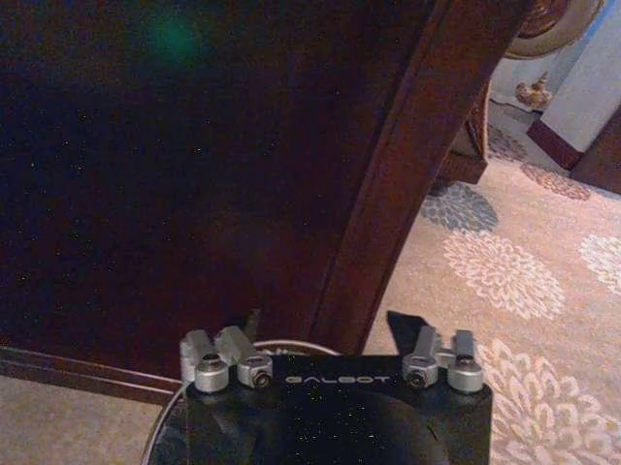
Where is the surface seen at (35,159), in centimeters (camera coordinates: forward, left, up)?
(36.2, 26.2, 7.3)

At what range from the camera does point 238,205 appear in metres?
0.39

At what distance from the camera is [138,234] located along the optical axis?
0.41 m

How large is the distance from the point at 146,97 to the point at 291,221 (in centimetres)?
17.7

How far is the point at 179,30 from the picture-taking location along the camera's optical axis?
30.2 cm

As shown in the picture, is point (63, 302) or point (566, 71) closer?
point (63, 302)

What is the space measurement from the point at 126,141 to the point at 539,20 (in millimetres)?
993

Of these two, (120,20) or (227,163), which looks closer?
(120,20)

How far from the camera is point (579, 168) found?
1.65 m

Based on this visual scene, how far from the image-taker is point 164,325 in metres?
0.47

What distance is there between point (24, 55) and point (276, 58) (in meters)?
0.21

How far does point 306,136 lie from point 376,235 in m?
0.13

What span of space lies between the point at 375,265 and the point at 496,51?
231mm

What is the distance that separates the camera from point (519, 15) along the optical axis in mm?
267

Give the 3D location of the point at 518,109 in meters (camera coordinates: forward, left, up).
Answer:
(2.465, -1.389, 0.819)

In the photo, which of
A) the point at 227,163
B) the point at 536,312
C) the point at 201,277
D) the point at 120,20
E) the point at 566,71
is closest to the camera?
the point at 120,20

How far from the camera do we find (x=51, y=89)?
12.86 inches

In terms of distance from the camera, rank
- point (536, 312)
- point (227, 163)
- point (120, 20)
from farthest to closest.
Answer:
point (536, 312) → point (227, 163) → point (120, 20)

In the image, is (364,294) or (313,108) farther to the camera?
(364,294)

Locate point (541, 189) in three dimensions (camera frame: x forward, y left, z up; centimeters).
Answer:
(150.7, -94.2, 18.2)

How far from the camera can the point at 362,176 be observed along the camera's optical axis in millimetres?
368

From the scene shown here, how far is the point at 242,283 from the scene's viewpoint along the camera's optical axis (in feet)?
1.44

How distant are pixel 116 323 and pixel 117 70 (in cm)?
30.7
